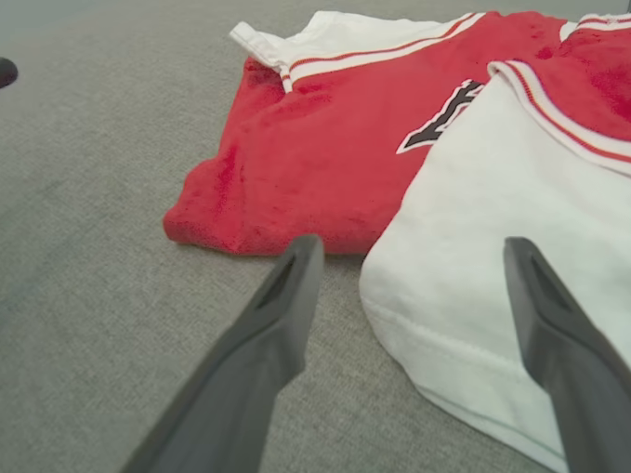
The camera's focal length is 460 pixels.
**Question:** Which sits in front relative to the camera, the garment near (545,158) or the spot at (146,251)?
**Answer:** Closer: the garment near (545,158)

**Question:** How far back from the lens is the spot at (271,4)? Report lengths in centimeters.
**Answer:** It's 43.1 cm away.

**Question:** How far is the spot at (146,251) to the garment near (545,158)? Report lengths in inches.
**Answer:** roughly 6.8 in

